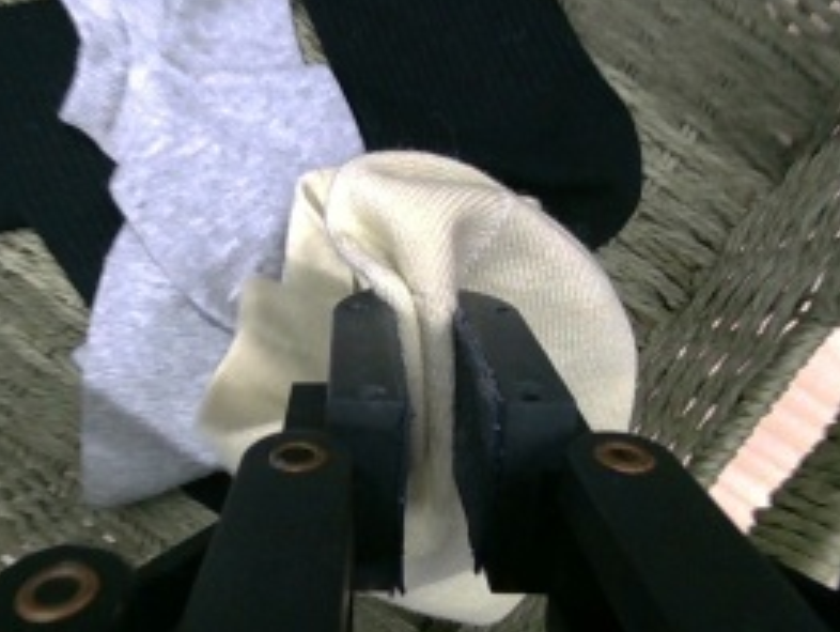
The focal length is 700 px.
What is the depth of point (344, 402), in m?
0.080
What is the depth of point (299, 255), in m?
0.187
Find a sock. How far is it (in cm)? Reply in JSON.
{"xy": [476, 88], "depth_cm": 21.5}
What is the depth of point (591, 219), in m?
0.218
